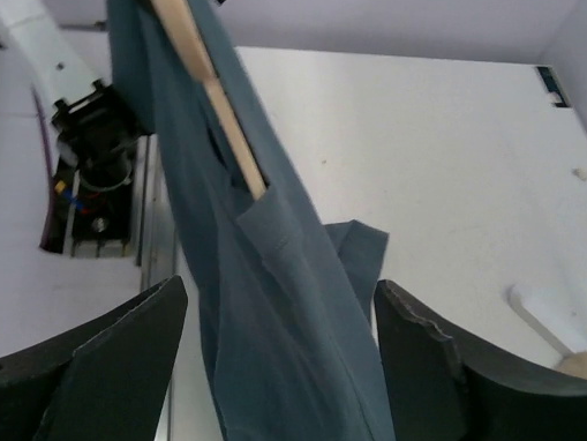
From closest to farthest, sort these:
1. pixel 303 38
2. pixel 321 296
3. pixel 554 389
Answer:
1. pixel 554 389
2. pixel 321 296
3. pixel 303 38

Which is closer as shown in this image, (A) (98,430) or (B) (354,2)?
(A) (98,430)

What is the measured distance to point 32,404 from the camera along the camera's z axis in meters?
0.064

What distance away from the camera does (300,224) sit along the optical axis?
224 mm

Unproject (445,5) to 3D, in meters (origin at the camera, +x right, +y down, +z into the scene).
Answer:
(0.268, -0.378, 0.801)

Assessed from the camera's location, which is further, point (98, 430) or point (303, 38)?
point (303, 38)

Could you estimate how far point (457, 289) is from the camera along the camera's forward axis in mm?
604

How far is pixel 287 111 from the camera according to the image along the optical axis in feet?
2.404

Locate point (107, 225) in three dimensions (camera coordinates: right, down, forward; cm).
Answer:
(-23.5, 0.7, 57.2)

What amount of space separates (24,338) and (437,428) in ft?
1.754

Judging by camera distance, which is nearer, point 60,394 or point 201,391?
point 60,394

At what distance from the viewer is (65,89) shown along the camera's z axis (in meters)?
0.481

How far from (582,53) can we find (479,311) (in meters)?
0.552

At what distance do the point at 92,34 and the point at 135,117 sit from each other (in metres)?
0.342

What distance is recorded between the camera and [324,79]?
78.3 cm

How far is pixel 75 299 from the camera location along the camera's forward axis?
529 mm

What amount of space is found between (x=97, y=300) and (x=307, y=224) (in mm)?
396

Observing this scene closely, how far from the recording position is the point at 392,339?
12.6 cm

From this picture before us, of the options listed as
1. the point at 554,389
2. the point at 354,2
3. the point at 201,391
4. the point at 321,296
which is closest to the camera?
the point at 554,389

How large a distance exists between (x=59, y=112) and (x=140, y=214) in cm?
17.1

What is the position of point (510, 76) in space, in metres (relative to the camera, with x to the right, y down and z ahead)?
(0.411, -0.272, 0.857)

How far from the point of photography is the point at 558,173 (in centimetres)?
74.2

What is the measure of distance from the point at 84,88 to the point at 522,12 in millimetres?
762
